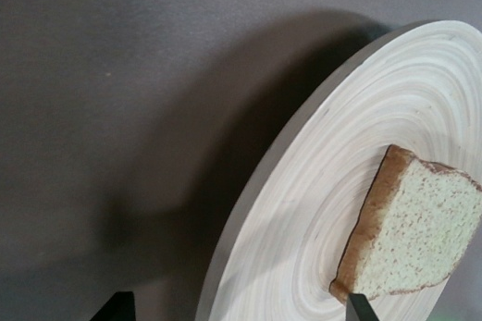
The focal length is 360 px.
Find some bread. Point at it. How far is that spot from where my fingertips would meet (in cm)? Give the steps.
Where the fingertips would meet: at (240, 314), depth: about 16.4 cm
Bread: at (421, 212), depth: about 27.0 cm
Forward = object depth - fingertip depth = 27.0 - 16.4 = 10.6 cm
Right of the fingertips: about 13.0 cm
Down from the fingertips: about -3.7 cm
Straight-line distance = sqrt(forward^2 + right^2 + down^2) = sqrt(10.6^2 + 13.0^2 + (-3.7)^2) = 17.2 cm
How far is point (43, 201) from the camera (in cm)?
13.0
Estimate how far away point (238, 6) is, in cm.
15.4
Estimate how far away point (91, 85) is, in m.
0.13
